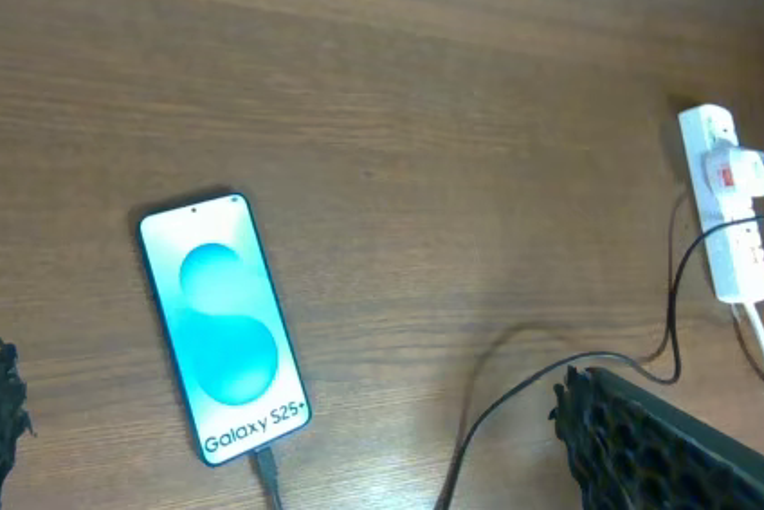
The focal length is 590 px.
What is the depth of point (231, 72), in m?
0.421
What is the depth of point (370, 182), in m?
0.449
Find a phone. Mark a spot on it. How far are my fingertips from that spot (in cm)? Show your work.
Where the fingertips would meet: at (296, 394), depth: about 9.5 cm
Phone: at (247, 400), depth: about 36.4 cm
Ahead = object depth - fingertip depth = 36.4 - 9.5 = 26.9 cm
Right of the fingertips: about -3.3 cm
Down from the fingertips: about 10.0 cm
Distance = sqrt(ahead^2 + right^2 + down^2) = sqrt(26.9^2 + (-3.3)^2 + 10.0^2) = 28.9 cm
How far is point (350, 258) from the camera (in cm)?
42.7
